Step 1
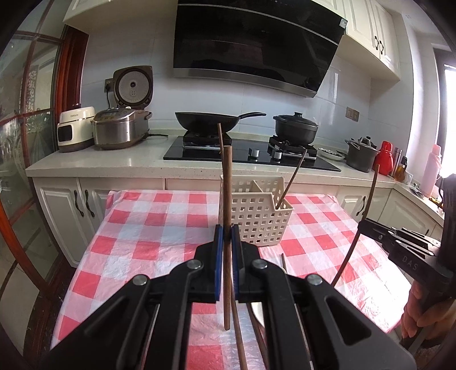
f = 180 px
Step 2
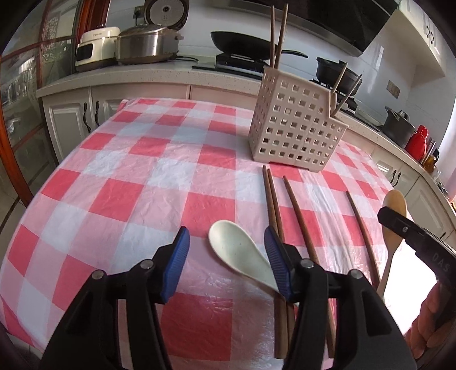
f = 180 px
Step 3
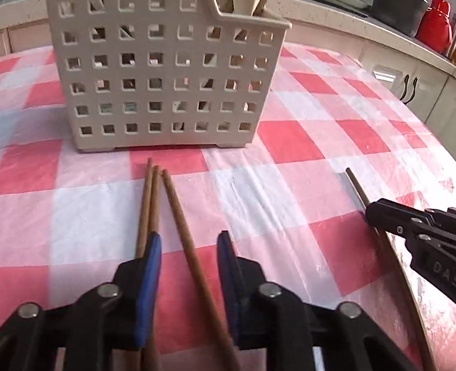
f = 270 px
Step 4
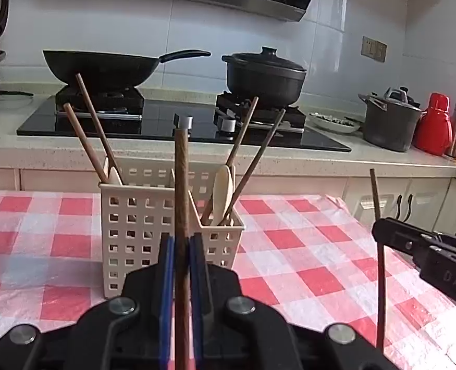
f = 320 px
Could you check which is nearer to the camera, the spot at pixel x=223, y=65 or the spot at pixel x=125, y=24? spot at pixel x=125, y=24
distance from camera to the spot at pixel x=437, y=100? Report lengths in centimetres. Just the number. 105
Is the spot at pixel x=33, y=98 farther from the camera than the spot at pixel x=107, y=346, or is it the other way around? spot at pixel x=33, y=98
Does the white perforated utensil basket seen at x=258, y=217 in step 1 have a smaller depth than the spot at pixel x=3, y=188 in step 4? Yes.
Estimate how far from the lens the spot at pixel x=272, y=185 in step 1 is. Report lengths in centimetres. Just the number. 41
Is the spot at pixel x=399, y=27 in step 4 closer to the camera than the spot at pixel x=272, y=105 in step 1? No.
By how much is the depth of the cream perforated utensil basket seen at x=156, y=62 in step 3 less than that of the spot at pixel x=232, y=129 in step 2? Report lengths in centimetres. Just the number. 21
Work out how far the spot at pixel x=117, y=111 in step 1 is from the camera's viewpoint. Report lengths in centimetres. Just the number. 62
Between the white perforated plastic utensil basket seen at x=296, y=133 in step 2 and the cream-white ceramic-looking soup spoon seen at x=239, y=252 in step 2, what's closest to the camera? cream-white ceramic-looking soup spoon
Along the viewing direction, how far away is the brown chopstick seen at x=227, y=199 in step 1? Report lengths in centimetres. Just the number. 13
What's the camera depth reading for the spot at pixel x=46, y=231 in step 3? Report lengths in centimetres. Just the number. 14
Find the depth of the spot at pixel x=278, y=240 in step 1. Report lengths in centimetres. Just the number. 39
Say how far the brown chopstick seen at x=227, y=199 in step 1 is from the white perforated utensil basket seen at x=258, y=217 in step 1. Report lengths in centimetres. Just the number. 23
